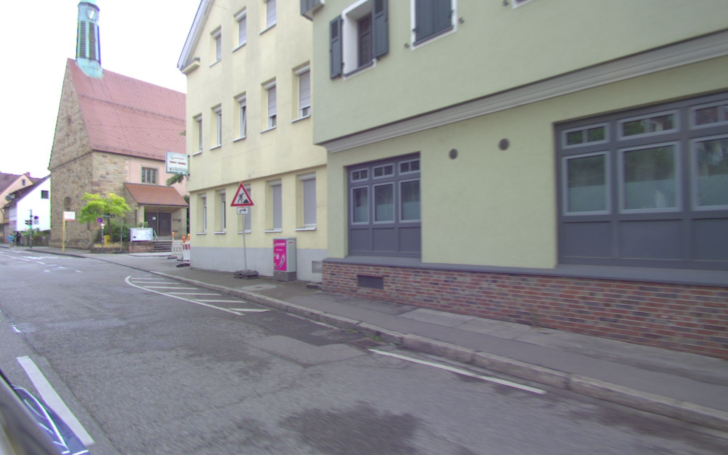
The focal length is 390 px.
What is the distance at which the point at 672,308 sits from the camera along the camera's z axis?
462cm

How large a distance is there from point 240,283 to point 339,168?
4781mm

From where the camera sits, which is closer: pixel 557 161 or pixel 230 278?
pixel 557 161

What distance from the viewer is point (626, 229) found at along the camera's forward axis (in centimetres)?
515

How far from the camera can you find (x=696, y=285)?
4.52 m

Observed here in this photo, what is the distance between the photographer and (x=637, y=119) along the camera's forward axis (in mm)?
5205

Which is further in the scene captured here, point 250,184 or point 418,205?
point 250,184

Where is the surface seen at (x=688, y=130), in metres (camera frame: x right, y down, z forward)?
(3.89, -1.14, 4.73)

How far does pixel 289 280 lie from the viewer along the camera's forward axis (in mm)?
10973

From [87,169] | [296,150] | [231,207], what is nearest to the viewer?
[296,150]

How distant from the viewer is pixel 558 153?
563cm

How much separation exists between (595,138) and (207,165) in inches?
502

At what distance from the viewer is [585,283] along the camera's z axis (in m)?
5.32

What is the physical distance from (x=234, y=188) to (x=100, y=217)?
2970 centimetres

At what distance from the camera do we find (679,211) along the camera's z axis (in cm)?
480

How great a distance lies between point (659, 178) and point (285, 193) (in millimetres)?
8904

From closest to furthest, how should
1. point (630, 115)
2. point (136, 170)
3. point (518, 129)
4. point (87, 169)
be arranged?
point (630, 115) < point (518, 129) < point (87, 169) < point (136, 170)

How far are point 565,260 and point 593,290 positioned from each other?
57 centimetres

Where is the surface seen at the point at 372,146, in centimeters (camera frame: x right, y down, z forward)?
(17, -167, 823)

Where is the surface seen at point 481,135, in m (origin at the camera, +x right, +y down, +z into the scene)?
(1.93, -1.47, 6.46)

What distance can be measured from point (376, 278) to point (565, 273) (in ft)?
12.4

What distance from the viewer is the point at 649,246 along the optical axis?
500 cm

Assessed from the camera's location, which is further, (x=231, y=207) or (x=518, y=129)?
(x=231, y=207)
